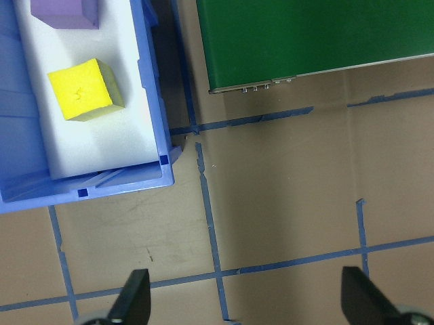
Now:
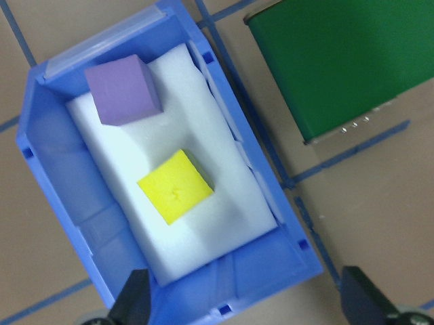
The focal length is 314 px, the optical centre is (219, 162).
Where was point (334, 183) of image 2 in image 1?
[233, 141]
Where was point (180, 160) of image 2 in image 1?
[91, 68]
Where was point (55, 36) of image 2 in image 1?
out of view
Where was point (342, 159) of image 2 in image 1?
[246, 122]
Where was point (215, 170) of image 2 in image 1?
[131, 94]
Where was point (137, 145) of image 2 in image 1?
[67, 49]
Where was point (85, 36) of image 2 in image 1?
out of view
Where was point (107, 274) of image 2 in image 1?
out of view
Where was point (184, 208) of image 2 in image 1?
[85, 112]
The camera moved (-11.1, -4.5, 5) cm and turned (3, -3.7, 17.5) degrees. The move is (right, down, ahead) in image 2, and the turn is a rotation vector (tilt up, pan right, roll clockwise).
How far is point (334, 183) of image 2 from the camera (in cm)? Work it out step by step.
Same point in image 1: (233, 141)
Lens distortion: small
Without the rotation = (233, 141) rotated by (-3, 3.7, -17.5) degrees = (249, 151)
Parallax in x = 249 - 334 = -85 px
Pixels from centre = 249 - 219 = 30 px
Depth = (focal length * move right - pixels from centre * move ahead) / parallax = (314 * (-11.1) - 30 * 5) / (-85) = (-3485.4 - 150) / (-85) = -3635.4 / (-85) = 42.8 cm
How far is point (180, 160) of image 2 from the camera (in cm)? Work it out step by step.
Same point in image 1: (91, 68)
Lens distortion: small
Without the rotation = (91, 68) rotated by (-3, 3.7, -17.5) degrees = (96, 126)
Parallax in x = 96 - 180 = -84 px
Pixels from centre = 96 - 219 = -123 px
Depth = (focal length * move right - pixels from centre * move ahead) / parallax = (314 * (-11.1) - (-123) * 5) / (-84) = (-3485.4 - (-615)) / (-84) = -2870.4 / (-84) = 34.2 cm
